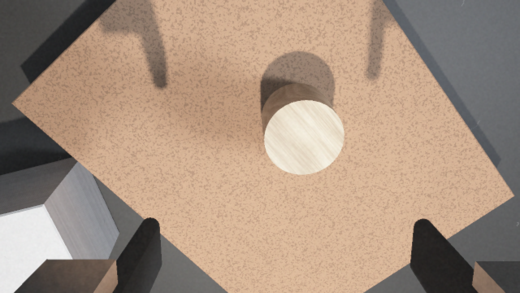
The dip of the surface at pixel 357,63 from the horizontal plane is 0°.
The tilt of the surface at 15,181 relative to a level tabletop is 90°.
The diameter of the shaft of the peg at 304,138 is 3.2 centimeters.
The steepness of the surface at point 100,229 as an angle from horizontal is 90°.
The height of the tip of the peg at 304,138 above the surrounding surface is 2.5 centimeters.
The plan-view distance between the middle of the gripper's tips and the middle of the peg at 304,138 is 2.0 centimeters.
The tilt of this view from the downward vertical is 24°.
